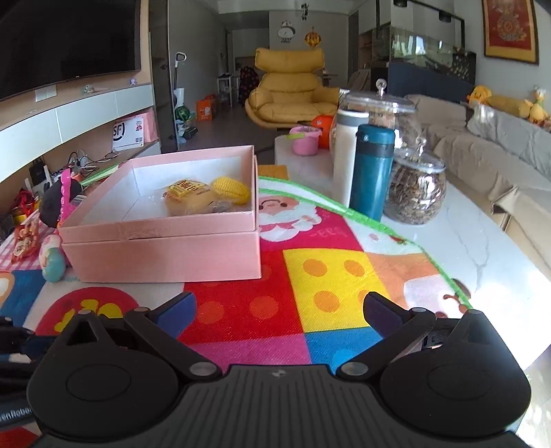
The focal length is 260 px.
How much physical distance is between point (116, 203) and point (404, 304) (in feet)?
1.199

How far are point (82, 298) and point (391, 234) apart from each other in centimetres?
38.5

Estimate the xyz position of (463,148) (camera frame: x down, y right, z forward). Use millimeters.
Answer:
(-479, 1047, 1127)

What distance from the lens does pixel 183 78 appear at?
294.3cm

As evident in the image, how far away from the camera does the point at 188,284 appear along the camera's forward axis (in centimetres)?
22.3

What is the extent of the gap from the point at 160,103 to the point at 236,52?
13.144 ft

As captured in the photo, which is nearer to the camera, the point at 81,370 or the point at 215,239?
the point at 81,370

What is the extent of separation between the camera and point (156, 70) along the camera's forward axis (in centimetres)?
176.3

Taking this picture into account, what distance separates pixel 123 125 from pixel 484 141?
2.600 meters

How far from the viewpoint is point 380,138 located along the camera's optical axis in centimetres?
34.9

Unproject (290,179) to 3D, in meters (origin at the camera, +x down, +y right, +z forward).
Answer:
(-0.156, 0.033, 0.732)

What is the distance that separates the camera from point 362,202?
42.0 cm

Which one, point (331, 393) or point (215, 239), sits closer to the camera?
point (331, 393)

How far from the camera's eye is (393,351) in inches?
2.44

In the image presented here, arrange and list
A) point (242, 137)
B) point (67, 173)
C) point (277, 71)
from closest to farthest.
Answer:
point (67, 173)
point (277, 71)
point (242, 137)

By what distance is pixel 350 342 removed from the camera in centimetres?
17.8

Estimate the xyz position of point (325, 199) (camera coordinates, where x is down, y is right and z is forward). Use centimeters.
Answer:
(-5.3, 7.3, 39.9)

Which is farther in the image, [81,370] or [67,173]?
[67,173]

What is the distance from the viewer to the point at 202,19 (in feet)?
10.135

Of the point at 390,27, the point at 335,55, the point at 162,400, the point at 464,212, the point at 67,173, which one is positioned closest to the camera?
the point at 162,400

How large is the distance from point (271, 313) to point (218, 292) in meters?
0.051

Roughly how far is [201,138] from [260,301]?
114.64 inches

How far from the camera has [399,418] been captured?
0.123 feet
